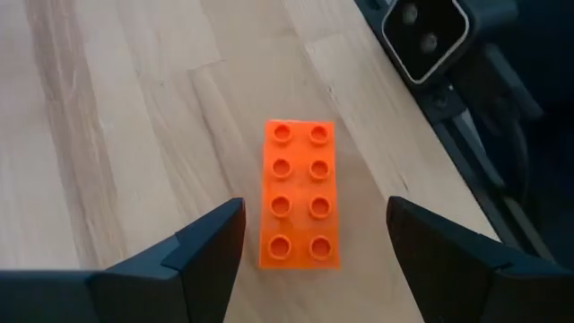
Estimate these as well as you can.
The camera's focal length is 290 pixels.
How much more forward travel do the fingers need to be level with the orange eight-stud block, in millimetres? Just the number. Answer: 13
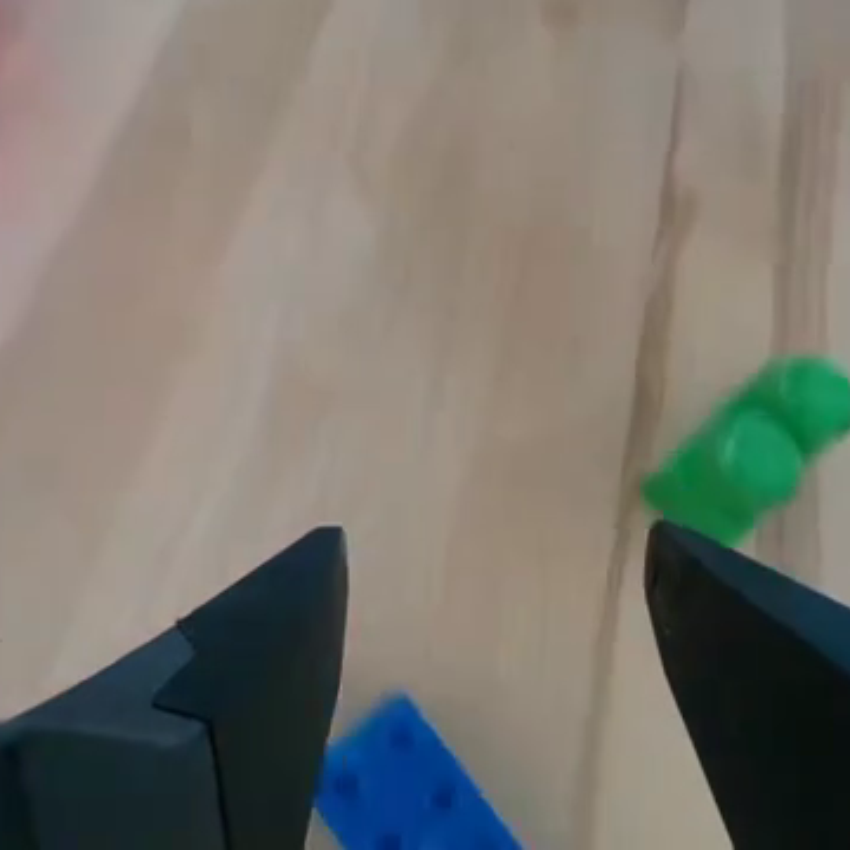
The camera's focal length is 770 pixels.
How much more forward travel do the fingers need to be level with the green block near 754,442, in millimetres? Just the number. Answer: 105
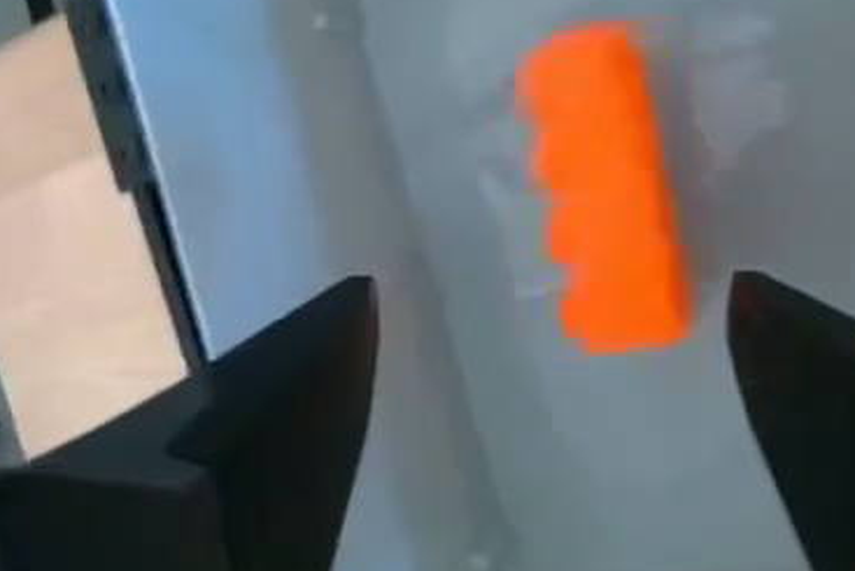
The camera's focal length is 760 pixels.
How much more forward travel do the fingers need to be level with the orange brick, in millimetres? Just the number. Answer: 52
